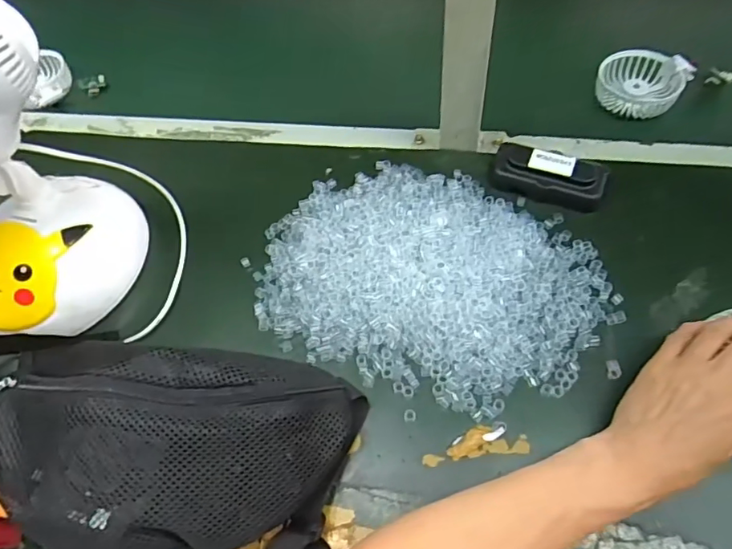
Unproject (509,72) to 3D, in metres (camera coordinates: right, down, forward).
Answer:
(0.270, -0.381, 0.978)

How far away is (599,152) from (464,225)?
18.1 cm

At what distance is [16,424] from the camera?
38.3cm

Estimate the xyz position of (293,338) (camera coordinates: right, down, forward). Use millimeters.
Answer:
(-64, 56, 455)

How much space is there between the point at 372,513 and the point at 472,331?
0.522ft

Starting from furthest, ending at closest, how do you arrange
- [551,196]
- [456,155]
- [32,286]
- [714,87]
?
[714,87] → [456,155] → [551,196] → [32,286]

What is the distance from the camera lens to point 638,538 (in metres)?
0.357

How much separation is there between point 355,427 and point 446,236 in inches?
7.33

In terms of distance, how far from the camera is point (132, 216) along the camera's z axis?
525 mm

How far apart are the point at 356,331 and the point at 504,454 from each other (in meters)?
0.153

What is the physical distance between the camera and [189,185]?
557 millimetres

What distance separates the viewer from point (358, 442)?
409 mm

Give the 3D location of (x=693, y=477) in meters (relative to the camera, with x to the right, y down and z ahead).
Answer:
(0.214, 0.133, 0.338)

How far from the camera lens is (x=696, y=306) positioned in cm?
43.7

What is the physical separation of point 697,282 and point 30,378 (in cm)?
55.2

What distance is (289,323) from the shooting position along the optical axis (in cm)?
45.9

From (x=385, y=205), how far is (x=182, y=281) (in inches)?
8.22

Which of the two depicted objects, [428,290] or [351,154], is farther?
[351,154]

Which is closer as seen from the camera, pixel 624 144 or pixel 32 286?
pixel 32 286

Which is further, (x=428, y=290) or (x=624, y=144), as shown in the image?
(x=624, y=144)

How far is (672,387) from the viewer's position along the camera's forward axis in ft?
1.163

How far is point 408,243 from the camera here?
1.549 ft

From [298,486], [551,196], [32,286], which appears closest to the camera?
[298,486]
